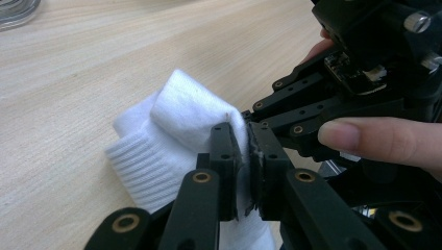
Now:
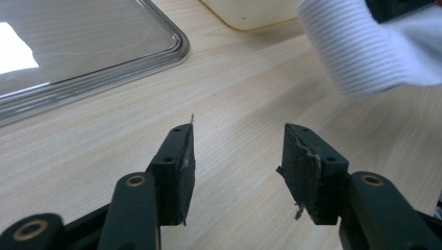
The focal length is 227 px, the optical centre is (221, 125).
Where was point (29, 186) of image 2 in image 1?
out of view
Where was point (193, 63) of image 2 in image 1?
[47, 25]
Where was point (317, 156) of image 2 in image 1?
on the gripper
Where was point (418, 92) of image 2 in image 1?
hidden
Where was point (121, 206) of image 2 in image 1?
on the gripper
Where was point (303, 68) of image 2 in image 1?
[209, 40]
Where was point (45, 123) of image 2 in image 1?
out of view
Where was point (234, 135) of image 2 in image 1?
[96, 132]
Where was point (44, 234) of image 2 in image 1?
on the gripper
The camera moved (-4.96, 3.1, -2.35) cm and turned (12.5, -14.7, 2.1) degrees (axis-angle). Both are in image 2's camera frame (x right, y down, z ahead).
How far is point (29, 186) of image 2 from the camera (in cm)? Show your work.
Same point in image 1: out of view, so can't triangulate
Depth: about 11.7 cm
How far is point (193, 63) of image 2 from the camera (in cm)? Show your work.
Same point in image 1: (47, 25)
Lens distortion: small
With the camera's turn undone = (47, 25) rotated by (-12.5, 14.7, -2.1) degrees = (131, 93)
Parallax in x = 131 - 193 = -62 px
Pixels from centre = 131 - 221 = -90 px
Depth = (focal length * move right - pixels from centre * move ahead) / parallax = (227 * (-4.96) - (-90) * (-2.35)) / (-62) = (-1125.92 - 211.5) / (-62) = -1337.42 / (-62) = 21.6 cm
